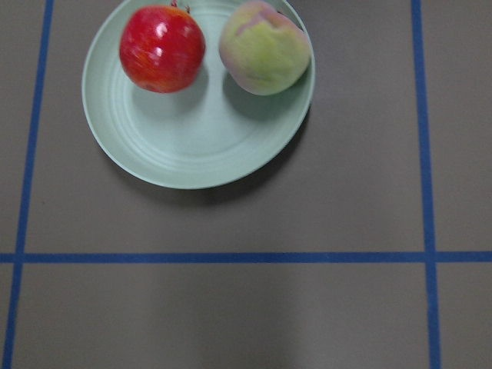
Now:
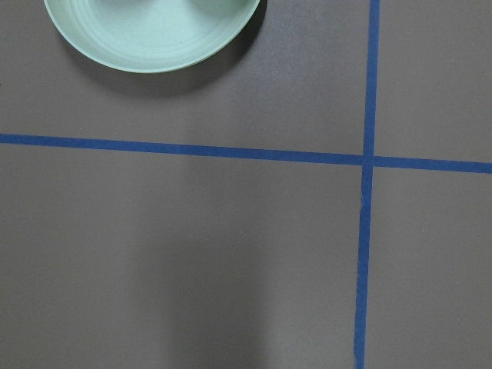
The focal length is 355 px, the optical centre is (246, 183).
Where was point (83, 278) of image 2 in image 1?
out of view
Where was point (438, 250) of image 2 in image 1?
out of view
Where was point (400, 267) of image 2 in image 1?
out of view
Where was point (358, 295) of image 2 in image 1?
out of view
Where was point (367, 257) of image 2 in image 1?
out of view
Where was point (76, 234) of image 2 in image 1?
out of view
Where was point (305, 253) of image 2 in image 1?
out of view
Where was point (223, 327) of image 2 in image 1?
out of view
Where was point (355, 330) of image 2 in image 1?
out of view
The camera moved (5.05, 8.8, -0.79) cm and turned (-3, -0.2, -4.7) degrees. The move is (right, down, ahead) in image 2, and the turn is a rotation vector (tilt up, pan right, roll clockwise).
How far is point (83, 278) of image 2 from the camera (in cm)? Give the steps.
Match in image 1: out of view, so can't triangulate
Estimated depth ≈ 35.1 cm
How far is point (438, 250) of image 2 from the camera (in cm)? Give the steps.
Match in image 1: out of view, so can't triangulate
Estimated depth ≈ 33.4 cm
